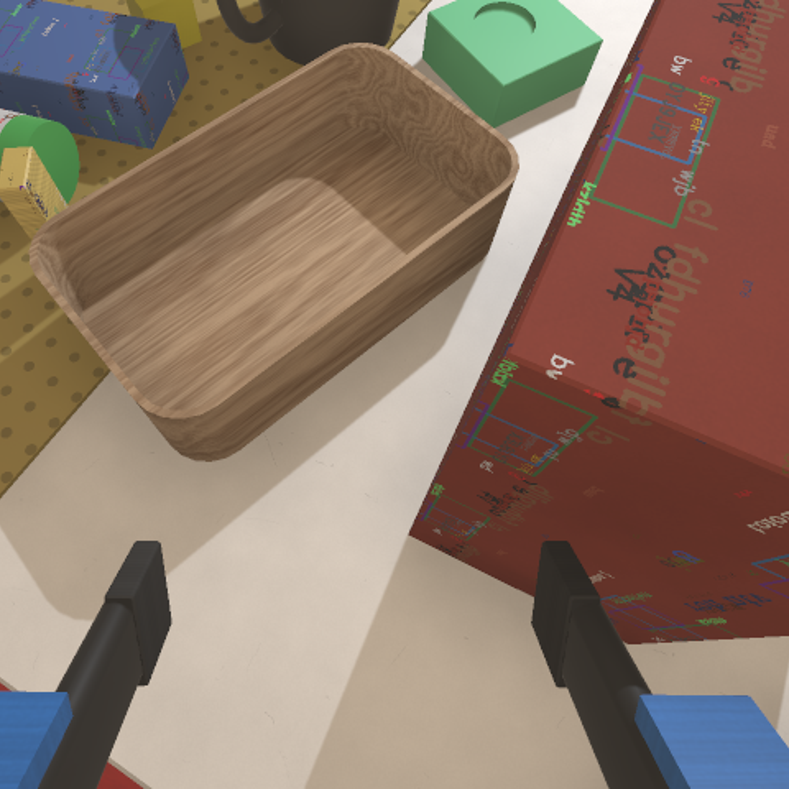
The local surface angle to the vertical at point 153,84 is 1°.
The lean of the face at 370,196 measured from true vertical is 90°.
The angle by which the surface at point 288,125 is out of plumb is 0°.
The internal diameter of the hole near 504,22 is 3.5 cm.
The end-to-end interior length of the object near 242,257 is 19.1 cm.
